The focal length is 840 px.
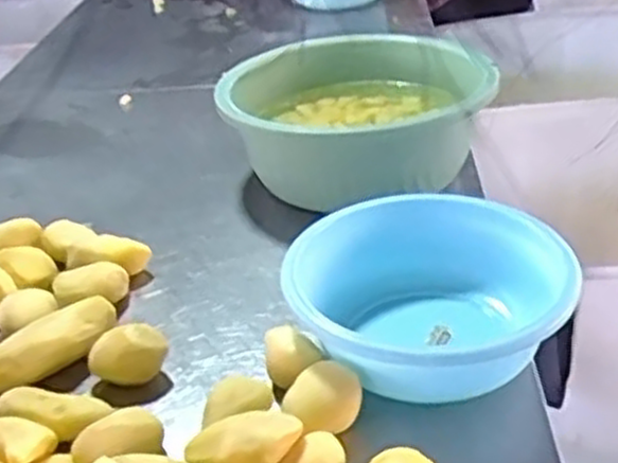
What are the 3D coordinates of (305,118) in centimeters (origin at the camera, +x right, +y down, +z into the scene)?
(-0.5, -17.5, 130.3)

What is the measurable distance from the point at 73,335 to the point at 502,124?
1.268 meters

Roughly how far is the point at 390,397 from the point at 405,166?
0.430 meters

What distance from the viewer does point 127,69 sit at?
5.609 ft

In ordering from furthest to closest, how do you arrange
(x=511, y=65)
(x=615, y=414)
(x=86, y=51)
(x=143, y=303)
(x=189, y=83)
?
1. (x=511, y=65)
2. (x=86, y=51)
3. (x=189, y=83)
4. (x=615, y=414)
5. (x=143, y=303)

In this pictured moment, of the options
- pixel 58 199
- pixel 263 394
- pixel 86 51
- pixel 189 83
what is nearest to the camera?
pixel 263 394

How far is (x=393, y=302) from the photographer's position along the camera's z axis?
0.926 metres

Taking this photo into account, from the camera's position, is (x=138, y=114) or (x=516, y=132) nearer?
(x=138, y=114)

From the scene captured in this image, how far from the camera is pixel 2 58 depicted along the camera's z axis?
2.681m

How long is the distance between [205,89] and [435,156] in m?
0.588

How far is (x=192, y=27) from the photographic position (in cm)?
202.2

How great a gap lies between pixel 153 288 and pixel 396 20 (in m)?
1.286

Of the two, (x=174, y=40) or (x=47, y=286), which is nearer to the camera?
(x=47, y=286)

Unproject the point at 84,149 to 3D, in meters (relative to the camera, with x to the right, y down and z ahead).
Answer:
(-0.369, -0.134, 1.392)

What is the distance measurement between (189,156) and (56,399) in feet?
2.013

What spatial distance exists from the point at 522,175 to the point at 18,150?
1095 millimetres

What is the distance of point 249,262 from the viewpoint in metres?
1.036

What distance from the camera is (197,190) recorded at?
4.101 feet

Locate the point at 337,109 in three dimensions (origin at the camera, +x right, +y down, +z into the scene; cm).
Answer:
(4.3, -18.3, 126.8)

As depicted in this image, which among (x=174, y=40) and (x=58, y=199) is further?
(x=174, y=40)

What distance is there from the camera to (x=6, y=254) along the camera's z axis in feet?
3.350

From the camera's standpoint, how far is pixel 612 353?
4.517ft

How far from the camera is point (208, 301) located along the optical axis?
0.978 m
